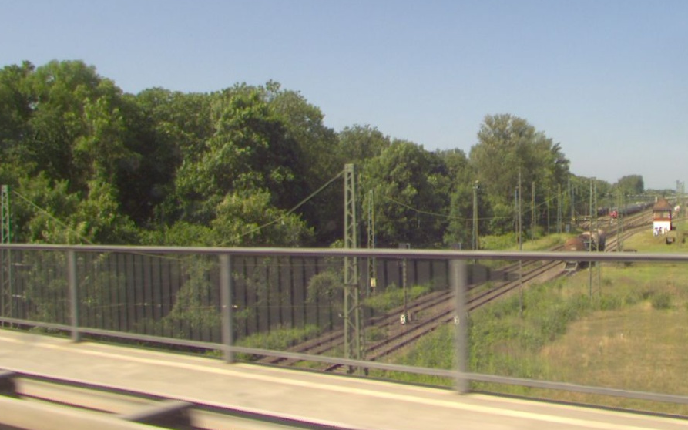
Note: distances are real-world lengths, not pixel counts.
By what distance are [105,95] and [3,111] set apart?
11117mm

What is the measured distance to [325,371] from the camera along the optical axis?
45.7 meters

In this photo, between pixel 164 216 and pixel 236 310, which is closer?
pixel 236 310

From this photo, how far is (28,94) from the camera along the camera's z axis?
7731 cm

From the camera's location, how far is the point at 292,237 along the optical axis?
64985 mm

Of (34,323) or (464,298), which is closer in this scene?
(464,298)

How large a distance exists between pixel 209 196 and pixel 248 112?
8897 mm

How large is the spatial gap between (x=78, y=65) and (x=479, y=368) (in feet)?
178

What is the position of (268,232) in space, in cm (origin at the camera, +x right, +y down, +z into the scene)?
(-587, 138, 6084)

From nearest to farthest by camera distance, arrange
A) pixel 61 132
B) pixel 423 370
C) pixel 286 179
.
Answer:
pixel 423 370 → pixel 61 132 → pixel 286 179

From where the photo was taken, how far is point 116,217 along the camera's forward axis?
6414cm

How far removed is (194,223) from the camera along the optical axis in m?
73.9

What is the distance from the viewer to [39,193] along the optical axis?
58.9 m

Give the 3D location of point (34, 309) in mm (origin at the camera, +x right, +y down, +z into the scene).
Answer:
(-3435, 1016, 8776)

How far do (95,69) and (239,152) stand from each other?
17203 mm

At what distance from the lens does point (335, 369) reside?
152 feet

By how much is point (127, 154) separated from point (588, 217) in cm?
4518

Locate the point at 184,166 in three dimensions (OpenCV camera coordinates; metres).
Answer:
(-15.99, -4.76, 78.72)

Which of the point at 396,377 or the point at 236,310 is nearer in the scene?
the point at 236,310

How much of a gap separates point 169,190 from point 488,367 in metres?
46.7

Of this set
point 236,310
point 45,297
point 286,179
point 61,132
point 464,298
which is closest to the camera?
point 464,298

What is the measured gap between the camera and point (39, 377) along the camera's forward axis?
6.72 m

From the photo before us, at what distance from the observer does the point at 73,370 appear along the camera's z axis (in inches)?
275
